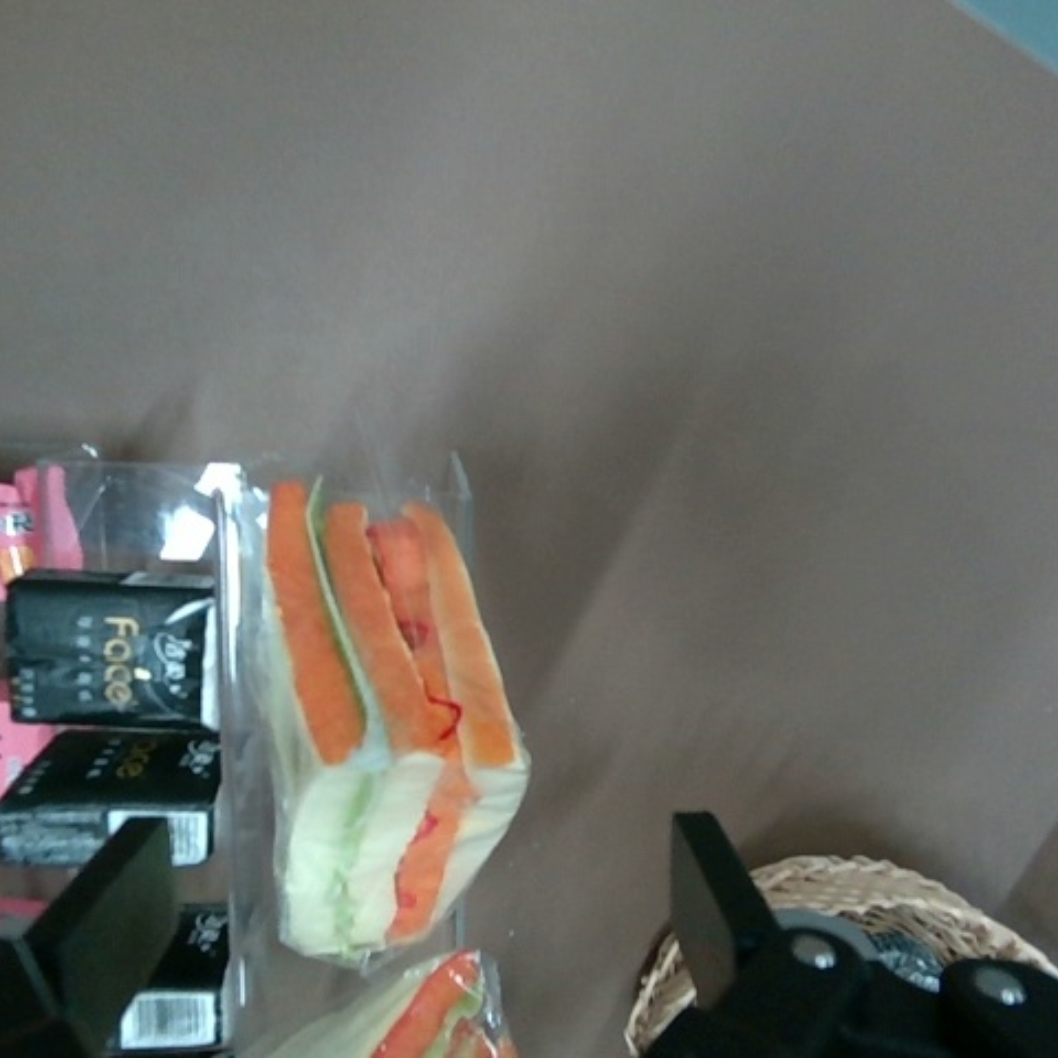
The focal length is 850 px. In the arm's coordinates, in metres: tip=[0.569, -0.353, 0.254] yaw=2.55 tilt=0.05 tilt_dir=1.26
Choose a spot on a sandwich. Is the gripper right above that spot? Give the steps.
Sandwich: at (389, 728)
Spot straight below the gripper: (433, 792)
Gap right in the picture: about -0.008 m
Gap up in the picture: about 0.014 m
Picture right, in the arm's axes = (cos(yaw), sin(yaw)) = (cos(2.55), sin(2.55)) = (-0.830, 0.558)
Picture up, in the arm's axes = (-sin(yaw), cos(yaw)) = (-0.558, -0.830)
Move = gap right * picture right + gap up * picture up = -0.008 * (-0.830, 0.558) + 0.014 * (-0.558, -0.830) = (-0.001, -0.016) m
Target = tip + move = (0.569, -0.353) + (-0.001, -0.016) = (0.568, -0.369) m
Distance to move = sqrt((-0.001)^2 + (-0.016)^2) = 0.016 m
Lined up (within 0.02 m)? 0.016 < 0.02, so yes
